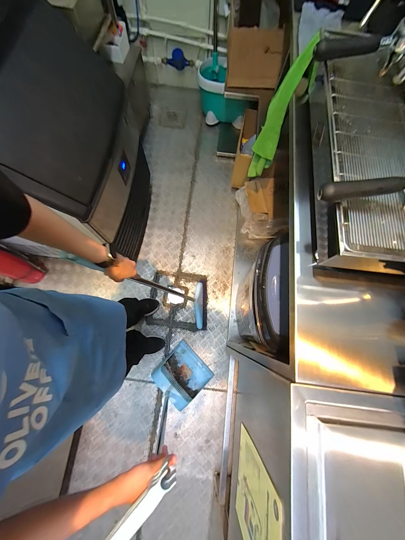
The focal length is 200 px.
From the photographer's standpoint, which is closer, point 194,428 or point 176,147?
point 194,428

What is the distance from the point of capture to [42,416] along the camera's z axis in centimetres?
27.2

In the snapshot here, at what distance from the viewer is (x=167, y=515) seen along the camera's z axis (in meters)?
0.925

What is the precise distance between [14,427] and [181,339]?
965mm

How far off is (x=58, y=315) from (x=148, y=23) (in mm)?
1831

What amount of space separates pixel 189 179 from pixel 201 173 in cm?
10.8

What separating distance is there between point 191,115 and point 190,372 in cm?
178.6

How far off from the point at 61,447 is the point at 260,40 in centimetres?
211.3

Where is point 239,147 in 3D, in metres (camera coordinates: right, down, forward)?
(0.242, -0.803, 1.344)

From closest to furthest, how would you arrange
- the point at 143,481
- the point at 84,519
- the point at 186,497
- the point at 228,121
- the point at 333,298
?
1. the point at 84,519
2. the point at 143,481
3. the point at 333,298
4. the point at 186,497
5. the point at 228,121

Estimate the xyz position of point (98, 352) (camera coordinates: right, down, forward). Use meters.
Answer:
(-0.272, 0.217, 0.535)

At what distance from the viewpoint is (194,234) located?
4.434 feet

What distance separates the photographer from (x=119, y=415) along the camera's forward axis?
1.058m

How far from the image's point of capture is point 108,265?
0.421 metres

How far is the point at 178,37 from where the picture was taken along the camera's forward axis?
1.317 metres

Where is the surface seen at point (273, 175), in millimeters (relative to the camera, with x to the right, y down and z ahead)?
(415, -554, 1196)

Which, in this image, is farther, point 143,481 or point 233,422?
point 233,422

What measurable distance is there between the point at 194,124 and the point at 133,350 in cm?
163.5

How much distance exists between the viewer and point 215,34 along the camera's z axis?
1206 mm

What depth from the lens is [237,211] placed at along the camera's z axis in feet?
4.599

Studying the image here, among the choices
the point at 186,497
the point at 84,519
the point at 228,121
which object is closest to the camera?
the point at 84,519

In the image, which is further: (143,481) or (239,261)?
(239,261)

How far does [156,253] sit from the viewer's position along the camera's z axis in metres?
1.314
